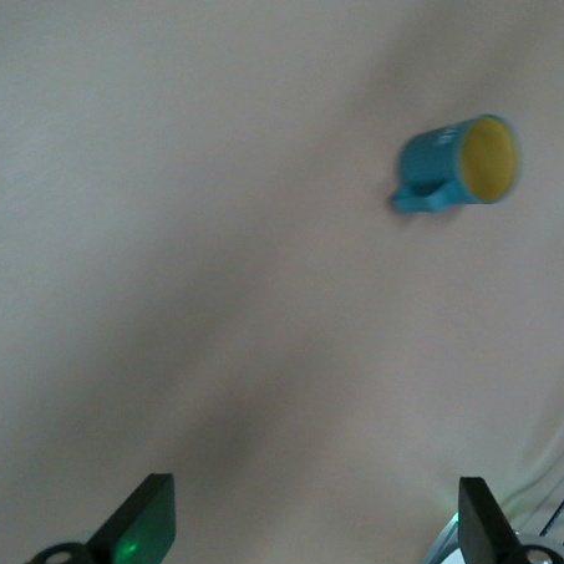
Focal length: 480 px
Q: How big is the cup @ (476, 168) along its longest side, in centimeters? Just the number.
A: 11.4
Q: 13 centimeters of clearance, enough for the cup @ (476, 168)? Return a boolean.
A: true
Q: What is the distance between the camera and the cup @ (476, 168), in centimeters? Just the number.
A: 47.0
